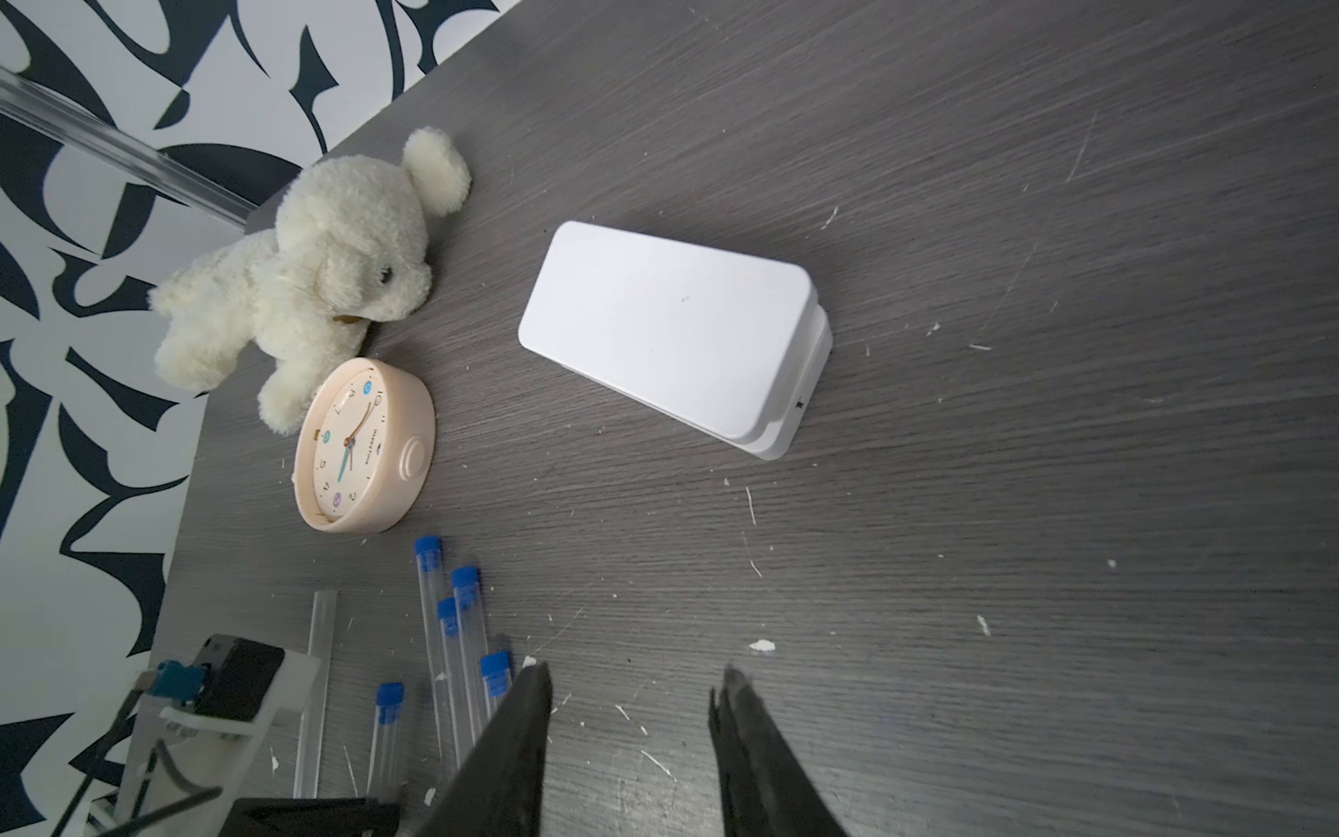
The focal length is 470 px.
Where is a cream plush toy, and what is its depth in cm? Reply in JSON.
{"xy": [295, 289], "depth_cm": 31.0}
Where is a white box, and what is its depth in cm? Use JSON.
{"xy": [694, 326], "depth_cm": 19.2}
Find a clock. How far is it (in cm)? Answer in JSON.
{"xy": [369, 425], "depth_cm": 34.3}
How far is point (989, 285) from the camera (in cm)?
18.7
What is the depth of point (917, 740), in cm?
17.1
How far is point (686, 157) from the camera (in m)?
0.283
